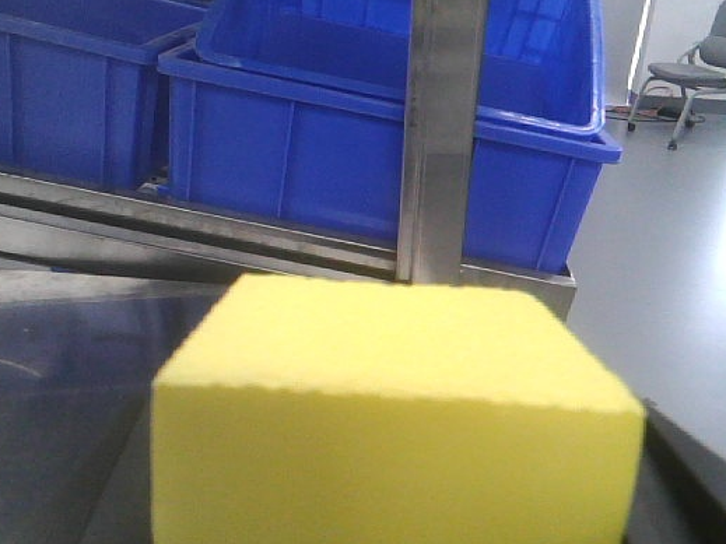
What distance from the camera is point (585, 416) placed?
0.245 ft

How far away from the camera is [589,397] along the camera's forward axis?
0.077m

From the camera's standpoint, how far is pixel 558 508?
0.080 m

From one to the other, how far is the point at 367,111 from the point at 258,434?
25.07 inches

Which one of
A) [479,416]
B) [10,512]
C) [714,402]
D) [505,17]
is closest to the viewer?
[479,416]

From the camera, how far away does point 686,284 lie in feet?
8.560

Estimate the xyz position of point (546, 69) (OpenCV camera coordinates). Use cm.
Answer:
(25.8, -28.7, 96.5)

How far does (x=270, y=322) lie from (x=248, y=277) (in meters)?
0.018

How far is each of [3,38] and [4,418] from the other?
41.8 centimetres

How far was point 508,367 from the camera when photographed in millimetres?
81

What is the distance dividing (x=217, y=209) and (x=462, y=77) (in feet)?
0.989

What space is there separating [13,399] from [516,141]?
49.2 cm

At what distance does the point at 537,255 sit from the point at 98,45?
50.2 cm

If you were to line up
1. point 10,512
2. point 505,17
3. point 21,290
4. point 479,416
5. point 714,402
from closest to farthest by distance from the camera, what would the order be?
point 479,416 < point 10,512 < point 21,290 < point 505,17 < point 714,402

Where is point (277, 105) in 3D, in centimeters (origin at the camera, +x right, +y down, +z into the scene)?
(-8.7, -17.0, 70.2)

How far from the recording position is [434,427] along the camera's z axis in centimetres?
7.4

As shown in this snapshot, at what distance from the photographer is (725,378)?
2033 millimetres

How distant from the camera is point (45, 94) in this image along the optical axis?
73.9 cm

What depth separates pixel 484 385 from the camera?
76mm

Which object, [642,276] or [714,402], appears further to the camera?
[642,276]

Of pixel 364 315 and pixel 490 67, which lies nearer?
pixel 364 315

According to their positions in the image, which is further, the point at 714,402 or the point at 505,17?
the point at 714,402

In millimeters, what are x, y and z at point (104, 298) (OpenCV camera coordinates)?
(-243, 25, 660)
